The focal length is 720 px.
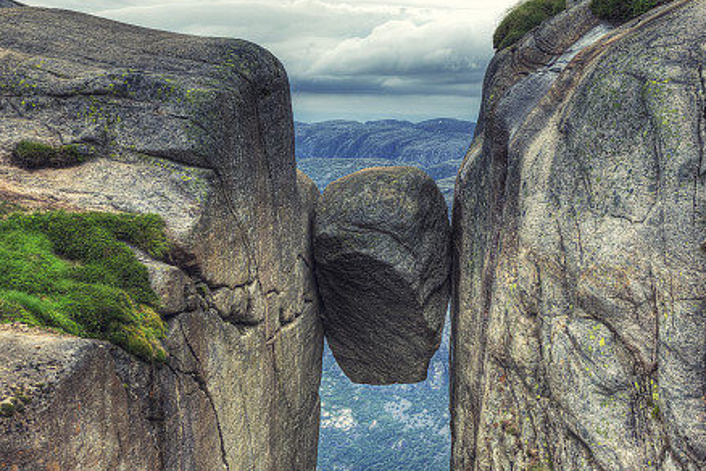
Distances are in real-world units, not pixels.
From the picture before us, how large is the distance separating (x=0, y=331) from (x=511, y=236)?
16.7 meters

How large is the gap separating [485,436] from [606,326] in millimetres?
7391

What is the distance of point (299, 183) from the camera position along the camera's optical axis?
3368cm

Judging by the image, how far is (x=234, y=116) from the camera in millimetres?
23552

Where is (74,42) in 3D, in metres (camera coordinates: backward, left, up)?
(-25.14, 9.38, 6.59)

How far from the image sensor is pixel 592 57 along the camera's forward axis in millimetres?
24708

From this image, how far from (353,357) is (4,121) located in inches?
832

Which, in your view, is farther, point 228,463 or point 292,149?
point 292,149

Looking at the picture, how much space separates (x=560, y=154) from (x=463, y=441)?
1314cm

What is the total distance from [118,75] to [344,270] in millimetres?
14455

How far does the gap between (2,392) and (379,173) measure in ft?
81.7

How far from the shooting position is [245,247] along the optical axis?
23.7m

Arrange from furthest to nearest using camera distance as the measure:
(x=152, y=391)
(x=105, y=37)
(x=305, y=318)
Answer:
(x=305, y=318)
(x=105, y=37)
(x=152, y=391)

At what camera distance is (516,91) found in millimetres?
28039

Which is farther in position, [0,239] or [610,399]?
[610,399]

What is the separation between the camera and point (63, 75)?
2324cm

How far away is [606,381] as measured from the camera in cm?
2102

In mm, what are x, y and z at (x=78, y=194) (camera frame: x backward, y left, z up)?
(-20281, 7374, 1156)

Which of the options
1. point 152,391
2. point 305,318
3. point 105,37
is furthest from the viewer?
point 305,318

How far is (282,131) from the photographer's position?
28484 mm

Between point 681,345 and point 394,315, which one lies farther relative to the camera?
point 394,315

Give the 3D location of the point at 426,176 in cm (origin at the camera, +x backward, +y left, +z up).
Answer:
(-3474, -360, 288)

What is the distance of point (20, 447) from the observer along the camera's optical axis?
1172cm
